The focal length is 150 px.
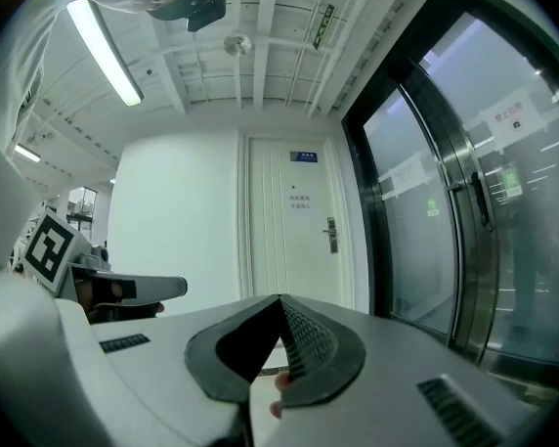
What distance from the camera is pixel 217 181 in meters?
1.233

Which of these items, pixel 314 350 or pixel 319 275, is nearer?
pixel 314 350

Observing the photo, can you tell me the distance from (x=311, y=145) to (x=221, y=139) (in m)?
0.937

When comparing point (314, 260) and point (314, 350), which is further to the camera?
point (314, 260)

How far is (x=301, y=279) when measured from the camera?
1.244 m

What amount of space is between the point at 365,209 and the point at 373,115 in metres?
1.011

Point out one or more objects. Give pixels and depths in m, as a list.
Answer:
- lock plate [330, 235]: 1.336 m

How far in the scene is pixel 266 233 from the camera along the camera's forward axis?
1267 mm

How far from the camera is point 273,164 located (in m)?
1.370

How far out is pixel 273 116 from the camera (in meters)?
1.428

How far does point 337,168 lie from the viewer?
140.7 cm

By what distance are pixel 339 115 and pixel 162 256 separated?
249.9cm

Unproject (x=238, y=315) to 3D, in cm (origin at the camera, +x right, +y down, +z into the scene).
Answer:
(-2.4, 5.4, 7.7)

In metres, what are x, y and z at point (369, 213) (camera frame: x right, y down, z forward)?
(0.894, -0.097, 1.327)

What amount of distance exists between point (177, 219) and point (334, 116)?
211.3cm

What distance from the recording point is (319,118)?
4.987ft

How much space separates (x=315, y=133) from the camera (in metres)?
1.467

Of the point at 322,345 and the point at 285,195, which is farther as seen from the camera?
the point at 285,195
